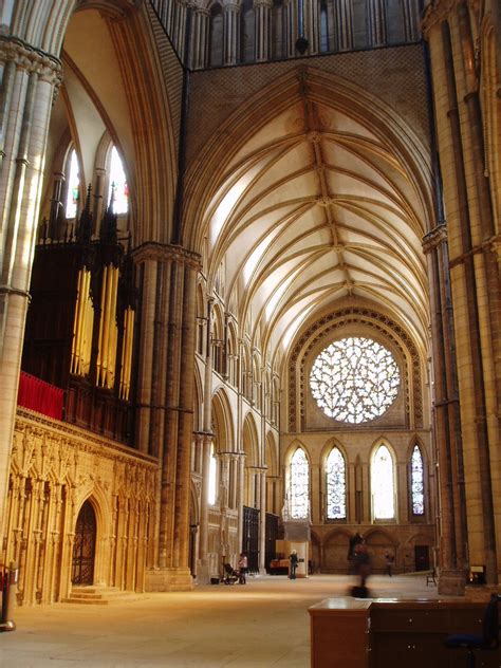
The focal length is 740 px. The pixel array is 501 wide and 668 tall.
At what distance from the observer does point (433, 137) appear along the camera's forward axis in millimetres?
21328

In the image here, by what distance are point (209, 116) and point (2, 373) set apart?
1401 centimetres

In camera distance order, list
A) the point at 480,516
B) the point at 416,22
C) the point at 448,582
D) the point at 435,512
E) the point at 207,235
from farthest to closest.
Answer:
the point at 435,512 → the point at 207,235 → the point at 416,22 → the point at 448,582 → the point at 480,516

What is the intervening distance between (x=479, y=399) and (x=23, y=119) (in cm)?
922

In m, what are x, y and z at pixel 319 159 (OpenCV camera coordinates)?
(2.54, -6.42, 27.23)

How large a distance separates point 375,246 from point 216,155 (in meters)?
12.5

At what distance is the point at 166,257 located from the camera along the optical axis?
71.4 ft

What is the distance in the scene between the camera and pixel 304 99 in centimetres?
2338

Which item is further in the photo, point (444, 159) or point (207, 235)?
point (207, 235)

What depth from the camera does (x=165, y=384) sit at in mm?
20781

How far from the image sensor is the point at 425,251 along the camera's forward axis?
21.2m

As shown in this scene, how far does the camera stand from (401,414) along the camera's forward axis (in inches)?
1570

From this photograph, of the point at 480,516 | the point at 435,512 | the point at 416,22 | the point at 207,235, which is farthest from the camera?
the point at 435,512

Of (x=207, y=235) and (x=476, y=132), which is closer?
(x=476, y=132)

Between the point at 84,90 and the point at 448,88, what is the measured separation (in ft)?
40.5

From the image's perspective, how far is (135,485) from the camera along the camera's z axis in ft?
61.0

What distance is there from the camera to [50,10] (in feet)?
45.8

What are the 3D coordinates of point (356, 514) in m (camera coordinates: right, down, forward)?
(5.55, 9.41, 38.75)

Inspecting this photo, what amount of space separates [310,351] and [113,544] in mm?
26294

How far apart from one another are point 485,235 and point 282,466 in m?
29.5

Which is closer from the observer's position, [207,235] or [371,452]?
[207,235]

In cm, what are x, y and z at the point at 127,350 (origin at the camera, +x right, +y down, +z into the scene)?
(-324, 43, 1953)

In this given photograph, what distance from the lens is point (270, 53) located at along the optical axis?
78.1 ft
